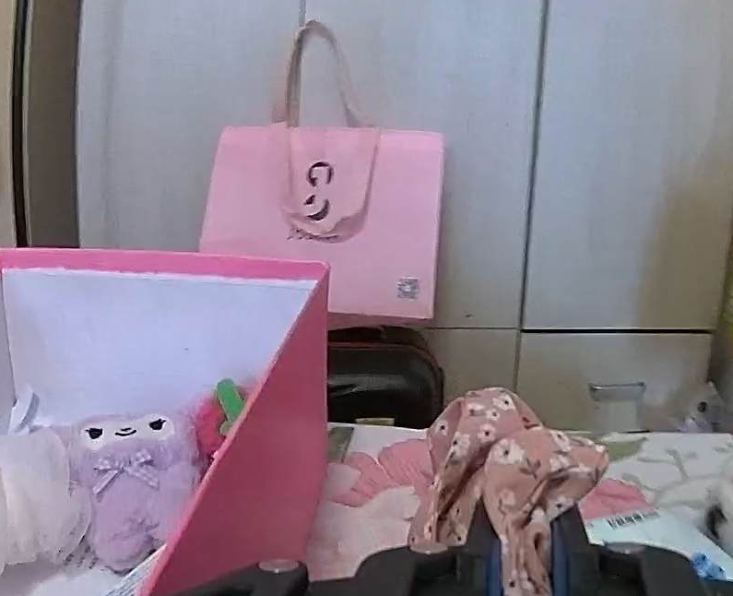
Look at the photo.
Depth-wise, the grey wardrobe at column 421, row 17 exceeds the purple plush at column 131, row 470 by 646 millimeters.
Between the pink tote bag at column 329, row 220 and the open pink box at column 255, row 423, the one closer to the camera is the open pink box.
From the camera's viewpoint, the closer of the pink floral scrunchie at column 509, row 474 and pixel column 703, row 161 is the pink floral scrunchie at column 509, row 474.
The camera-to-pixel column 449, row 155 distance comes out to 984 millimeters.
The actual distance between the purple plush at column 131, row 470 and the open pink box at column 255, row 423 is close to 127 millimeters.
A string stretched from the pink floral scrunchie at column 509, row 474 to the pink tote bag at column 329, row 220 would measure 770 millimeters.
